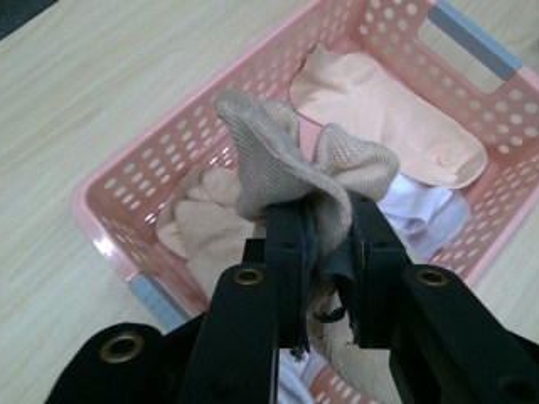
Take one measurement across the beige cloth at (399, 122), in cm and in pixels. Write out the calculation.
True span ~ 17.8 cm
Edges: (304, 67), (482, 170)
Apparent span = sqrt((482 - 304)**2 + (170 - 67)**2) = 206 px
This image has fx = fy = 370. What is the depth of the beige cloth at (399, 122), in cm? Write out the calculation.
Distance = focal length * true span / apparent span = 370 * 17.8 / 206 = 32.0 cm
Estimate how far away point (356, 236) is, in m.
0.088
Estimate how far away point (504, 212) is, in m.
0.250
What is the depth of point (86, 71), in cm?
32.9
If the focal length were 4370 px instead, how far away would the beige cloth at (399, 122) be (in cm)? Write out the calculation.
Distance = focal length * true span / apparent span = 4370 * 17.8 / 206 = 377.6 cm
